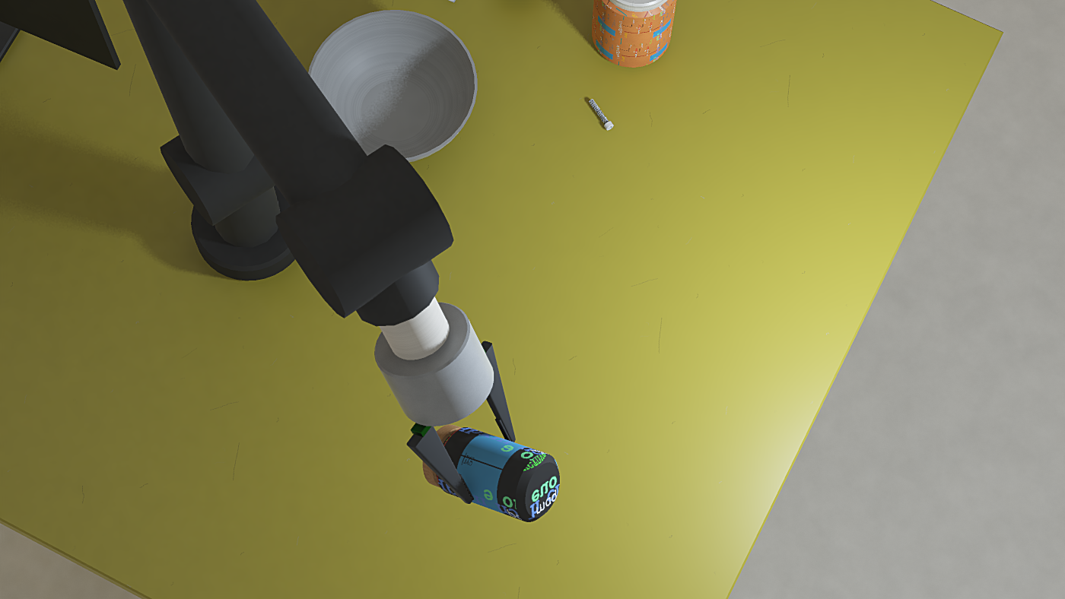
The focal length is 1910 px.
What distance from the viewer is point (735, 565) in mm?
1934

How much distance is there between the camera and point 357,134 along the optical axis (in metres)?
2.09

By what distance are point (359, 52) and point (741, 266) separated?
48.3cm

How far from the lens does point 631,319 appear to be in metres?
2.03

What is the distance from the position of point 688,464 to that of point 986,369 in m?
1.03

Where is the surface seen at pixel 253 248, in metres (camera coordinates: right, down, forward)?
(-0.295, -0.053, 2.016)

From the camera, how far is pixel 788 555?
2756 mm

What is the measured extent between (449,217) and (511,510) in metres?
0.53

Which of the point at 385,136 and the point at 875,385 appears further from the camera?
the point at 875,385

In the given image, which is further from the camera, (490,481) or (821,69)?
(821,69)

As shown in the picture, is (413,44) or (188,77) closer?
(188,77)

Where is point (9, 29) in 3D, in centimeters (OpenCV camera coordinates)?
(-58.6, -30.3, 213.7)

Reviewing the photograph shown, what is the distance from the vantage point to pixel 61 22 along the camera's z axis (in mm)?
1946

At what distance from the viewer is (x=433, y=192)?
6.824 ft

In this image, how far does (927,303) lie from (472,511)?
117.5cm

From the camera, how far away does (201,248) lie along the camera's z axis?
201.8 centimetres

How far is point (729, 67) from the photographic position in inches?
84.20
